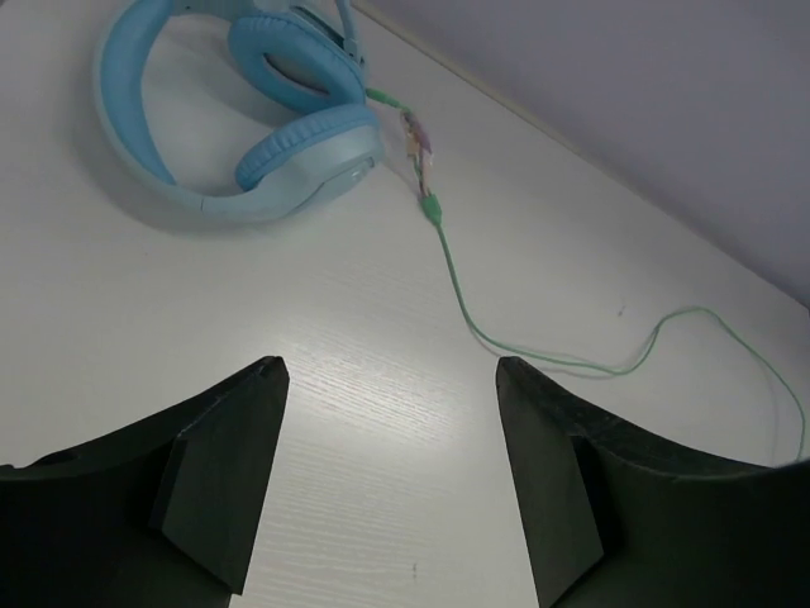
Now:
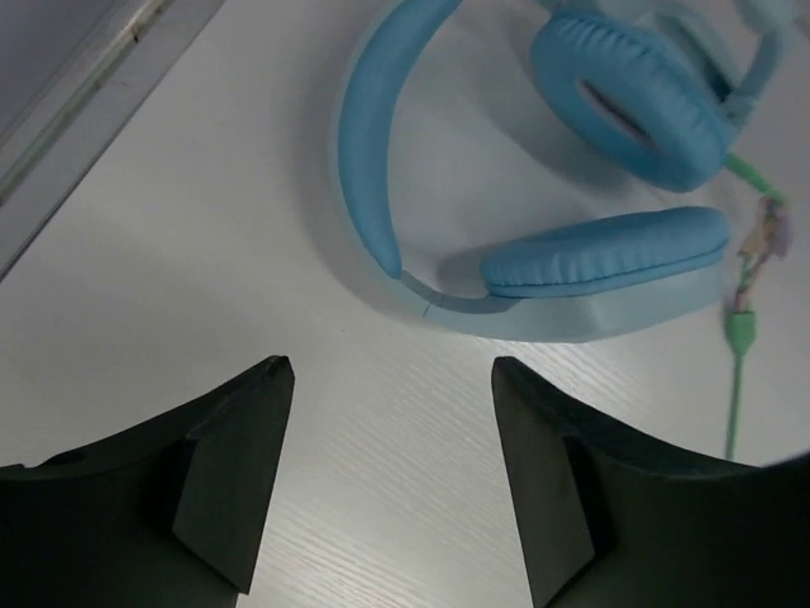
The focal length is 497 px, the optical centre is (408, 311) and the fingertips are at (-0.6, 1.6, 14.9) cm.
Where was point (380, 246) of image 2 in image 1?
[152, 164]
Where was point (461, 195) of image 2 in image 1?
[210, 148]
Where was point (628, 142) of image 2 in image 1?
[310, 95]
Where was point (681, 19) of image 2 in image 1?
[303, 6]
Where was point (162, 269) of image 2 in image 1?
out of view
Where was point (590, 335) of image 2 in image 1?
[309, 181]
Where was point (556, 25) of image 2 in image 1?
[236, 22]
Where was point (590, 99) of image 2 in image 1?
[275, 72]
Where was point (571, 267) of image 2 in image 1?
[283, 140]
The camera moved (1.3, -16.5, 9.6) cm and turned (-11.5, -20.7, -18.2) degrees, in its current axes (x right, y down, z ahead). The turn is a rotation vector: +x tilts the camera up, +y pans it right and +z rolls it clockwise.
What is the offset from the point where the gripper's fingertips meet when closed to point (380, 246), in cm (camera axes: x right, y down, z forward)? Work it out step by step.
In image 1: (152, 164)
Lens distortion: small
Without the rotation = (152, 164) rotated by (11.5, 20.7, 18.2) degrees = (407, 21)
Parallax in y = 21 − 246 = -225 px
Pixels from centre = 21 − 311 = -290 px
Depth = (focal length × move down − pixels from centre × move ahead) / parallax = (497 × (-16.5) − (-290) × 9.6) / (-225) = (-8200.5 − (-2784)) / (-225) = -5416.5 / (-225) = 24.1 cm
Right of the camera = (x − centre x) × depth / focal length = (380 − 408) × 24.1 / 497 = -1.4 cm
Down from the camera = (y − centre y) × depth / focal length = (246 − 311) × 24.1 / 497 = -3.2 cm
Offset = (right, down, depth) − fingertips = (-1.4, -3.2, 24.1) − (-0.6, 1.6, 14.9) = (-0.8, -4.8, 9.2) cm
Between the fingers? no
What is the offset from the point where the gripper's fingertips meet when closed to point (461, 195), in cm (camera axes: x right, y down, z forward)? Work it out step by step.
In image 1: (210, 148)
Lens distortion: small
Without the rotation = (210, 148) rotated by (11.5, 20.7, 18.2) degrees = (465, 13)
Parallax in y = 13 − 195 = -182 px
Pixels from centre = 13 − 311 = -298 px
Depth = (focal length × move down − pixels from centre × move ahead) / parallax = (497 × (-16.5) − (-298) × 9.6) / (-182) = (-8200.5 − (-2860.8)) / (-182) = -5339.7 / (-182) = 29.3 cm
Right of the camera = (x − centre x) × depth / focal length = (461 − 408) × 29.3 / 497 = 3.1 cm
Down from the camera = (y − centre y) × depth / focal length = (195 − 311) × 29.3 / 497 = -6.8 cm
Offset = (right, down, depth) − fingertips = (3.1, -6.8, 29.3) − (-0.6, 1.6, 14.9) = (3.7, -8.4, 14.4) cm
Between the fingers? no
